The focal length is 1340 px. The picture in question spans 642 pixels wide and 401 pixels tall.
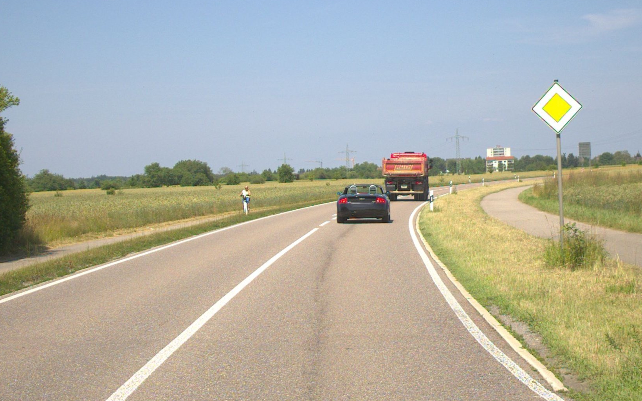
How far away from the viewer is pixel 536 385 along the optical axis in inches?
402

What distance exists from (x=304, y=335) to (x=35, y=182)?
104 ft

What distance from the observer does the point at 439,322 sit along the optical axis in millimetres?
14467

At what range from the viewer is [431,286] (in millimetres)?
19112

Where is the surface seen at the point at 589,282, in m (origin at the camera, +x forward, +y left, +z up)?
(18.86, -3.78, -1.15)

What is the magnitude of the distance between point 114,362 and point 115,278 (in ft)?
32.2

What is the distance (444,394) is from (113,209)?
157ft

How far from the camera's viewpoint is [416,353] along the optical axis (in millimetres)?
11789

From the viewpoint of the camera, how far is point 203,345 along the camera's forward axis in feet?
40.7

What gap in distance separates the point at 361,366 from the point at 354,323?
3199 mm

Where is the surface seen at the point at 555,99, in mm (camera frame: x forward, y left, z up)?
(21286, -3728, 1590)

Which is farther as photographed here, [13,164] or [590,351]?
[13,164]

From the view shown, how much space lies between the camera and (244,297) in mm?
17440

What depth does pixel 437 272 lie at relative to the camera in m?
21.8

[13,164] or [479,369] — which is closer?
[479,369]

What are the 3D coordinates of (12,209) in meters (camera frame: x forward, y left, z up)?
(37.67, 8.64, -0.24)

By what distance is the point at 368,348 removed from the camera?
12170 millimetres

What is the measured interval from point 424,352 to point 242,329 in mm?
2521

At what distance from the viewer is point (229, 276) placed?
20843 millimetres

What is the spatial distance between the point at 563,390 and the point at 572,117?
11760mm

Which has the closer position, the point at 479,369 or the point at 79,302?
the point at 479,369

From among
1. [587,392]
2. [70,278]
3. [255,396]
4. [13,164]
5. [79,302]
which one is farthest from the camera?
[13,164]

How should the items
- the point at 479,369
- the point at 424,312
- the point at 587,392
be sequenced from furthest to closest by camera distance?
the point at 424,312, the point at 479,369, the point at 587,392
